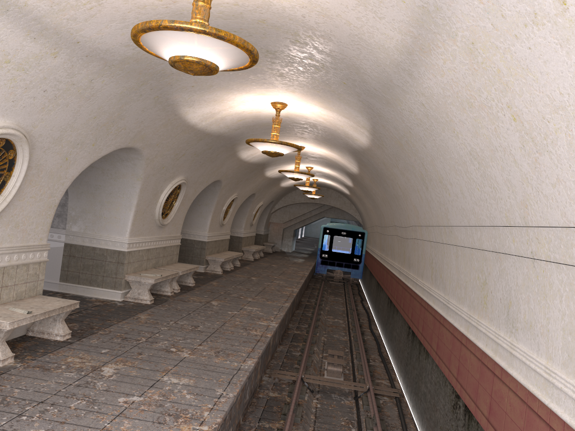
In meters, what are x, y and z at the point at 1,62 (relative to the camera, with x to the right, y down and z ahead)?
(-2.65, -1.42, 4.63)

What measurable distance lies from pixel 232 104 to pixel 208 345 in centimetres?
410

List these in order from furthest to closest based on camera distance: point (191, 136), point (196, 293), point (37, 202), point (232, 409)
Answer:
point (196, 293) > point (191, 136) > point (37, 202) > point (232, 409)

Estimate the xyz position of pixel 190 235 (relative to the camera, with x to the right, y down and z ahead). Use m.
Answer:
(-3.06, 0.63, 15.74)

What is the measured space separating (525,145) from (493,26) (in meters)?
0.87

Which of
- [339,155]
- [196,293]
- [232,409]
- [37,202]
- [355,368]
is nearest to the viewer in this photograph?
[232,409]

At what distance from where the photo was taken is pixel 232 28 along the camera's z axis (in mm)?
5458

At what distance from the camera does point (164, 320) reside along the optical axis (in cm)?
855

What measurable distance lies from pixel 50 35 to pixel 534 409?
205 inches

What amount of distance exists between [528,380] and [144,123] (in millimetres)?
6323

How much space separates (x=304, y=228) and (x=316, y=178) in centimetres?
3994

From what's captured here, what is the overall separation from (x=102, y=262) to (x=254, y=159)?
614cm

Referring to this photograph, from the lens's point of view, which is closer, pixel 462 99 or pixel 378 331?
pixel 462 99

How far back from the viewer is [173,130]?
8.81m

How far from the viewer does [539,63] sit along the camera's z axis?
261 cm

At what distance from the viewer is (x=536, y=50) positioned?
2.57 m

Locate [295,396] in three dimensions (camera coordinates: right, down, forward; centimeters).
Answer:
(13, 290, 797)

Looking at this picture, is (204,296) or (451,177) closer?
(451,177)

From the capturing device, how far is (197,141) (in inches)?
401

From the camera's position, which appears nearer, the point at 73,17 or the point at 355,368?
the point at 73,17

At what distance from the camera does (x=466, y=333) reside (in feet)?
18.0

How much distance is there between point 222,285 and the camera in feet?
44.1

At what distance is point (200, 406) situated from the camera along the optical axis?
5.07 metres
